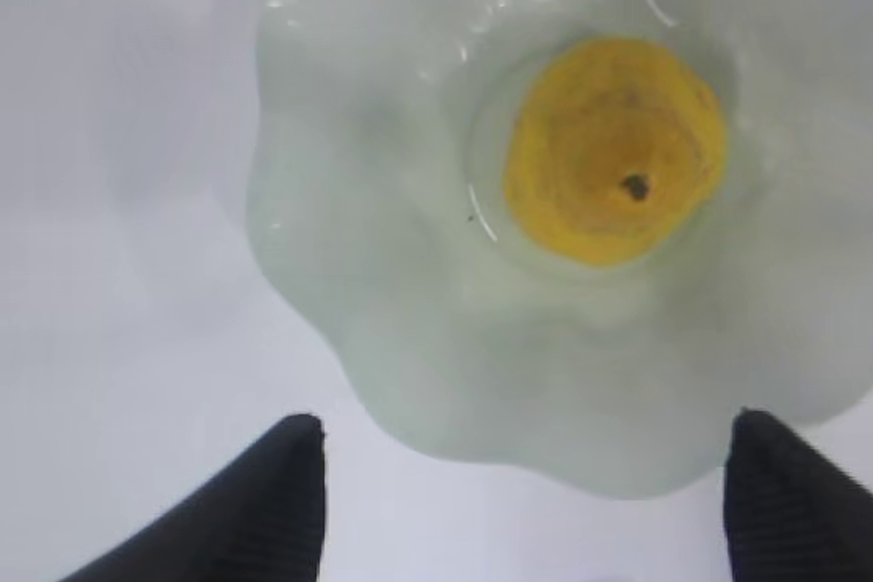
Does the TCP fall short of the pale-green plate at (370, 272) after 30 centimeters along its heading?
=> No
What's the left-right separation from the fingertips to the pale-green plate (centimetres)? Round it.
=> 6 centimeters to the left, roughly.
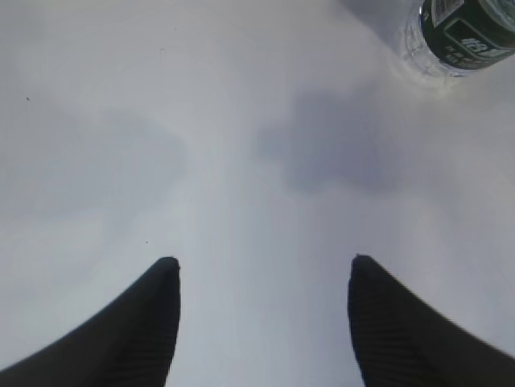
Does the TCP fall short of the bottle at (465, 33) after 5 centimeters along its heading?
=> Yes
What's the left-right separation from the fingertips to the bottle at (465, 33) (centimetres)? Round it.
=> 10 centimeters to the right, roughly.
